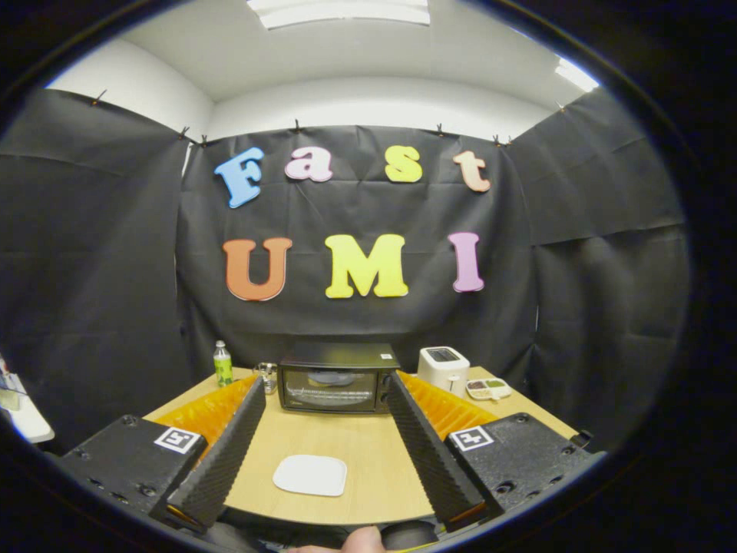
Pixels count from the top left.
[INFO] the bottle near (223,364) depth: 0.688 meters
[INFO] far object the white toaster near (443,368) vs the wooden table near (366,460): the white toaster
[INFO] the small dish near (488,389) depth (from camera): 0.715 meters
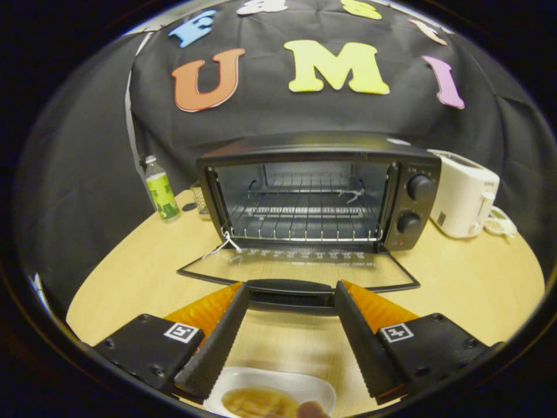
[INFO] the green-labelled bottle near (161,191) depth: 0.426 meters
[INFO] far object the black toaster oven near (317,191) vs the surface at (139,158): the surface at (139,158)
[INFO] the surface at (389,237) depth (from camera): 0.243 meters
